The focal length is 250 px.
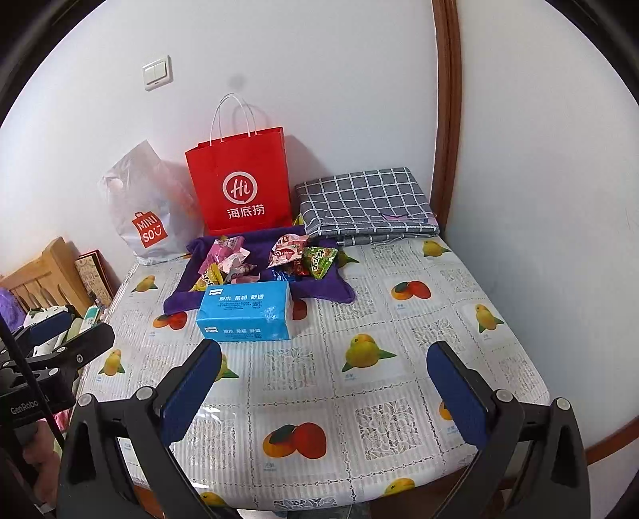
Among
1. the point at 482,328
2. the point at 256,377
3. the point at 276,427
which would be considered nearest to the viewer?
the point at 276,427

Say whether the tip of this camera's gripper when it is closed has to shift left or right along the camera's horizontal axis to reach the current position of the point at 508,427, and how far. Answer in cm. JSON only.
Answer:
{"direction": "right", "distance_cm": 5.4}

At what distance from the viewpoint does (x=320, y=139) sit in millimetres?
599

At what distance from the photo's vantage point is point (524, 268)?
0.44m

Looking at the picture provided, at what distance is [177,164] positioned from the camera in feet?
1.84

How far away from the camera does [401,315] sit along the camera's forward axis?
41.6cm

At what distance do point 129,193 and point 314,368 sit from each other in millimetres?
552

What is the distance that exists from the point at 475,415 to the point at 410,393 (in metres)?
0.28

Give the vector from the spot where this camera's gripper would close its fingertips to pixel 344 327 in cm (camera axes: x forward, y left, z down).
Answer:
(27.8, -3.2, 5.7)

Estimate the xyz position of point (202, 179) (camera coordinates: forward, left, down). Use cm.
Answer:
(49.3, 28.5, -21.6)

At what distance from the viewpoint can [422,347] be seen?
0.36 m

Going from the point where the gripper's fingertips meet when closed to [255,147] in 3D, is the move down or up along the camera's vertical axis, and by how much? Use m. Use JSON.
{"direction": "up", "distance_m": 0.308}

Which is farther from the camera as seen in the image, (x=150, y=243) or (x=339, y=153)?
(x=339, y=153)

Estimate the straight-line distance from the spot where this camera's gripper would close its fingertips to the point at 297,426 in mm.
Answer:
229

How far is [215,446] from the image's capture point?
24.7 cm

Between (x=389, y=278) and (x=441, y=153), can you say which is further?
(x=441, y=153)

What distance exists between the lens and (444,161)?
2.078 ft

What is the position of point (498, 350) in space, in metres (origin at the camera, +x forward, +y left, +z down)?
(0.331, -0.300, 0.136)

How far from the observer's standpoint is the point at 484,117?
436mm

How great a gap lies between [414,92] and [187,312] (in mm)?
806

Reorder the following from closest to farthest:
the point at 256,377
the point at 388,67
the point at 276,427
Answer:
the point at 276,427
the point at 256,377
the point at 388,67

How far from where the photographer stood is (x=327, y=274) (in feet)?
1.54

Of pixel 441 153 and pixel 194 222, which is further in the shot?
pixel 441 153

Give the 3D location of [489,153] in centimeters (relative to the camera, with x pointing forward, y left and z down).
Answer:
(46.9, -42.0, -30.0)

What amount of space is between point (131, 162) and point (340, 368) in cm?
59.4

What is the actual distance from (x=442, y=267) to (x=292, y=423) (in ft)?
1.43

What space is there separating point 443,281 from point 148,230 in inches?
28.31
